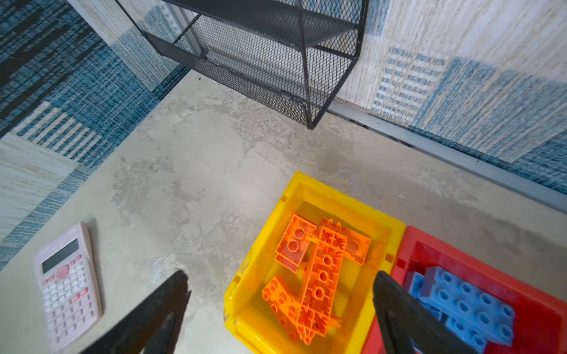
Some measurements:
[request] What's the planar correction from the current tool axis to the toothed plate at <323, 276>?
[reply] Right by 4.9cm; down by 10.2cm.
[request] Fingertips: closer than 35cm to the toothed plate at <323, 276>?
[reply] Yep.
